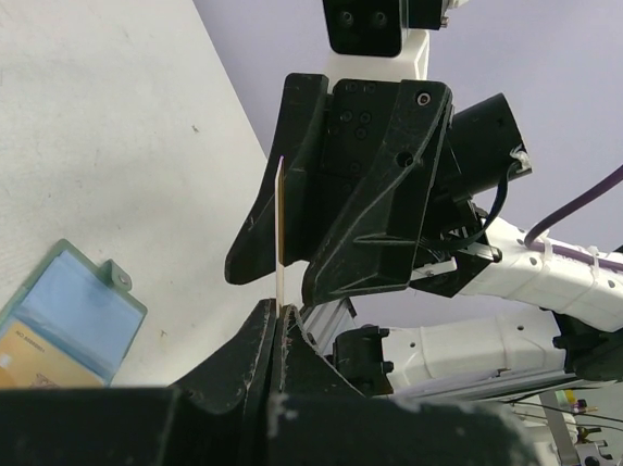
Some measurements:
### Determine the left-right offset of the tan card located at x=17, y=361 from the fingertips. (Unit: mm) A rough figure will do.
189 mm left

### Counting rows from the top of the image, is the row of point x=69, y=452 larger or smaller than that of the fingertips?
larger

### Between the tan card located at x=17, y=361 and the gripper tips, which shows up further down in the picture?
the tan card located at x=17, y=361

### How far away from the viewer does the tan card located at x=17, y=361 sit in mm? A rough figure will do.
~297 mm

